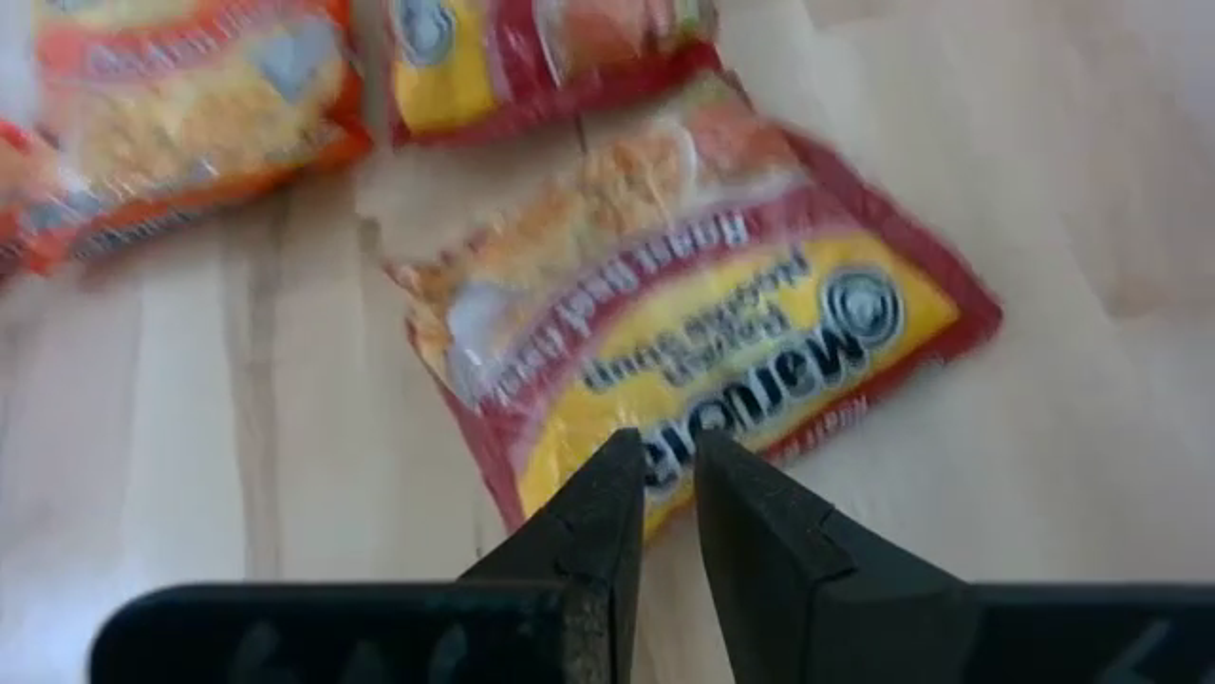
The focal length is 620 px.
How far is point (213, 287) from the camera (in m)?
0.22
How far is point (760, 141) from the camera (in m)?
0.16
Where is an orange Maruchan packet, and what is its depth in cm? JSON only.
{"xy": [200, 88], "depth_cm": 20.2}
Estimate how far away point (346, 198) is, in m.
0.22
